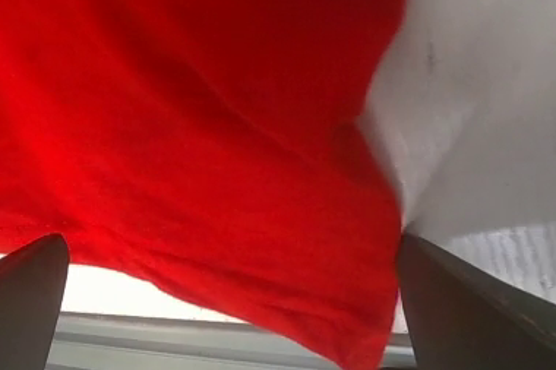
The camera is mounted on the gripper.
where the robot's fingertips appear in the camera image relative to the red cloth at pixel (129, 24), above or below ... below
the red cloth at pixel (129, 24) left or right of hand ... left
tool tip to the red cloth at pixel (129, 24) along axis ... 3 cm
